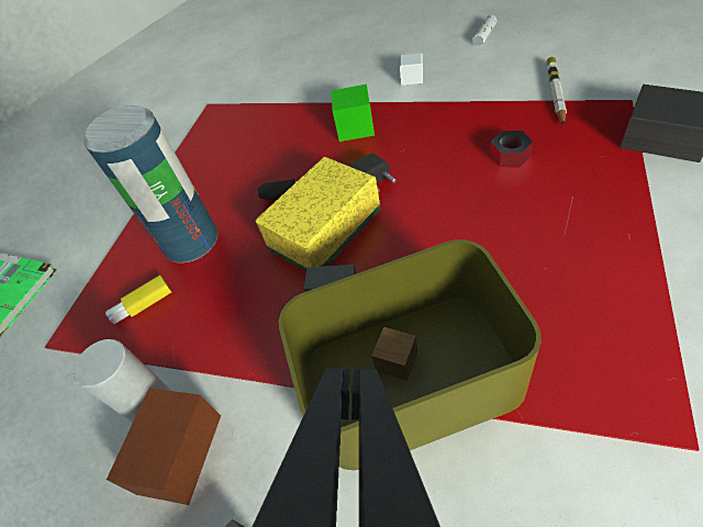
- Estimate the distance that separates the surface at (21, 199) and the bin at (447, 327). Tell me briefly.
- About 49.8 centimeters apart.
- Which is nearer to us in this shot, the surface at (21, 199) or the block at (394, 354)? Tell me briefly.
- That's the block at (394, 354).
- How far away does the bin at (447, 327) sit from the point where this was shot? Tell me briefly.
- About 35.2 centimeters.
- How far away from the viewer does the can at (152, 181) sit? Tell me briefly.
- I'd estimate 36.5 centimeters.
